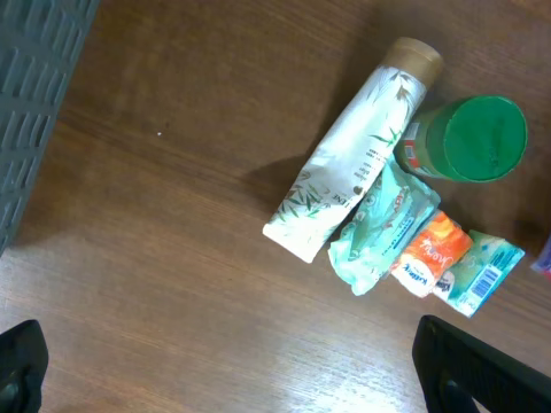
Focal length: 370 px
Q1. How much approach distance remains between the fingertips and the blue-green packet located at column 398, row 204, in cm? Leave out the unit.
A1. 22.6

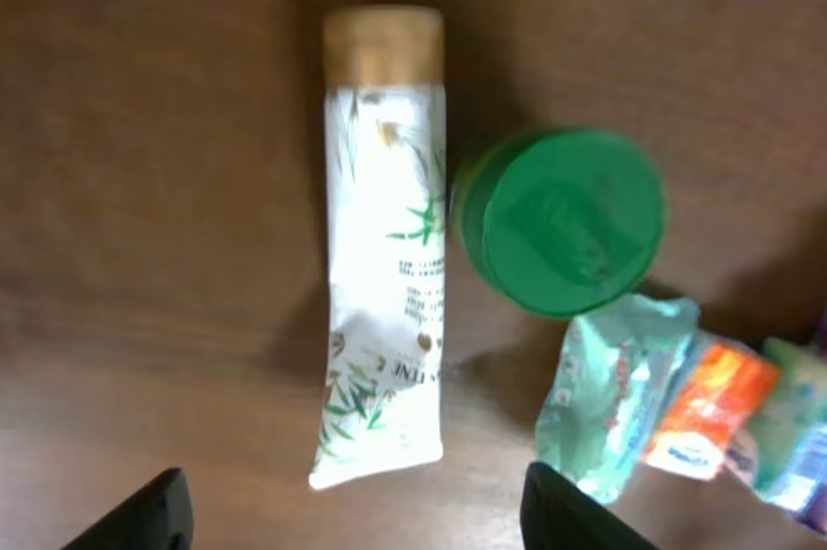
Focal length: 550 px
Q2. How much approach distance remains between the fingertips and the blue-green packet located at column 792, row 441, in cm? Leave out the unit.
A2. 14.0

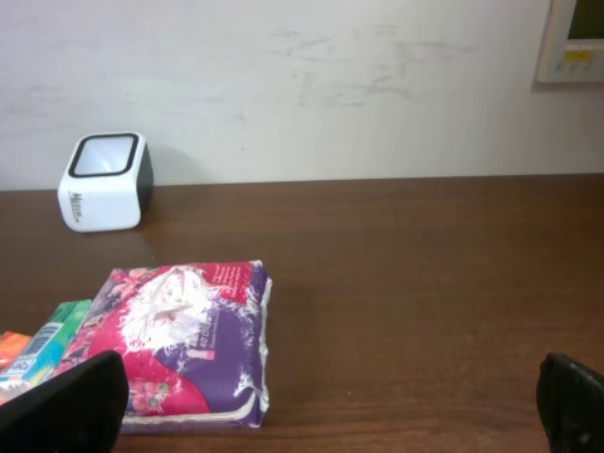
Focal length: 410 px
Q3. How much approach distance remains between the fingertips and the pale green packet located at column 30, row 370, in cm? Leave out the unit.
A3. 11.5

